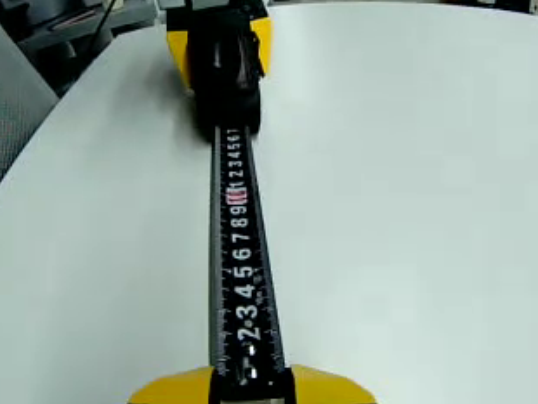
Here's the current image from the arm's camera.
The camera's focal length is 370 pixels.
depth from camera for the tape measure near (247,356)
12.6 cm or so.
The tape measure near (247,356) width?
roughly 2.5 cm
